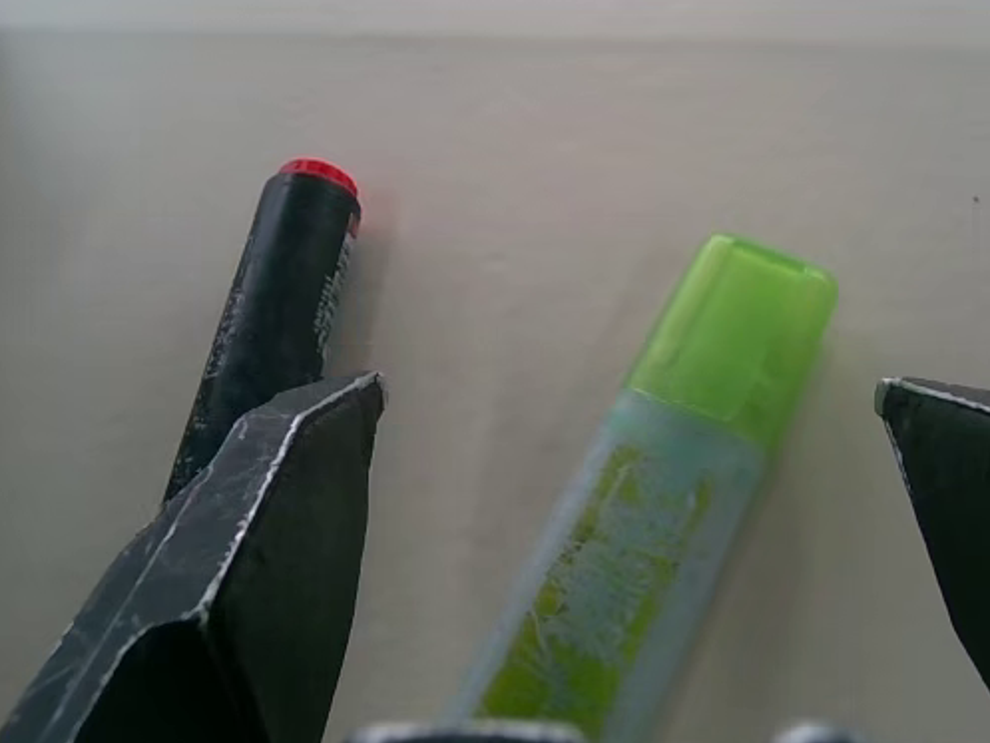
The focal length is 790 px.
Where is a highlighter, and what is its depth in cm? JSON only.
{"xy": [644, 530], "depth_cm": 11.3}
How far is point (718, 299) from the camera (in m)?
0.128
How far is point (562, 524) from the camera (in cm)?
11.8
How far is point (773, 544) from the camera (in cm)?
11.8
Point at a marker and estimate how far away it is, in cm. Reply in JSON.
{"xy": [275, 313], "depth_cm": 13.7}
